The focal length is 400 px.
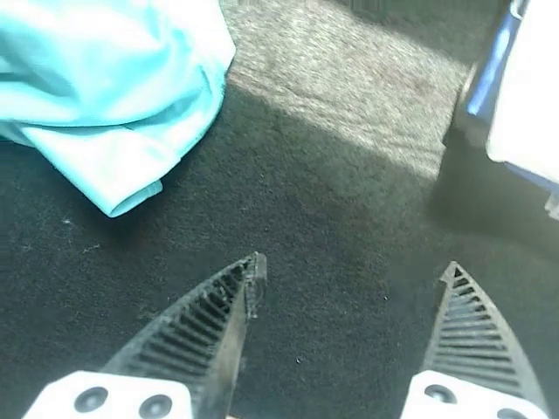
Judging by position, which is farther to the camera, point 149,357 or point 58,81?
point 58,81

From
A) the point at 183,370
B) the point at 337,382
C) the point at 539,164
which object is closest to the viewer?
the point at 183,370

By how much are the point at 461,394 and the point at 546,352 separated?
0.26 m

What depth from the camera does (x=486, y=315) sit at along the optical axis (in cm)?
9.9

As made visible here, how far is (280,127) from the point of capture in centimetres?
25.8

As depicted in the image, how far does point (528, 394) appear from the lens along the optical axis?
0.251ft

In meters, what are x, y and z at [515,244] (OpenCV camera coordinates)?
(0.161, 0.027, 0.268)

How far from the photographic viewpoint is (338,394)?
25.6 cm

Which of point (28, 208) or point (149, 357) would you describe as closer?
point (149, 357)

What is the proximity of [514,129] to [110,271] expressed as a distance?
9.50 inches

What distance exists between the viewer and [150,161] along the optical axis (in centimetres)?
23.3

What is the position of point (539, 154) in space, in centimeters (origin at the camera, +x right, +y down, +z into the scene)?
(13.0, -2.5, 19.6)

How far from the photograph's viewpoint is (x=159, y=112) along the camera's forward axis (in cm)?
23.5

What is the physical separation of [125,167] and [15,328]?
12.1 centimetres

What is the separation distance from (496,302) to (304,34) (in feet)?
0.72

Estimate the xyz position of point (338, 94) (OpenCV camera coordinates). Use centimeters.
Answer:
(4.1, -7.2, 26.1)

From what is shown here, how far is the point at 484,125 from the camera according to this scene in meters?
0.22

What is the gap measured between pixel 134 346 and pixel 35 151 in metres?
0.20

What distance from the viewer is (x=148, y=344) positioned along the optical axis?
9.2 cm

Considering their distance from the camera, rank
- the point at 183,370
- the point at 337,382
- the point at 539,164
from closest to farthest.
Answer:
the point at 183,370 → the point at 539,164 → the point at 337,382

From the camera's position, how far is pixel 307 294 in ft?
0.84

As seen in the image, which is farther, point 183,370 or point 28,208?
point 28,208

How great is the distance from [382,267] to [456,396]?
193 mm
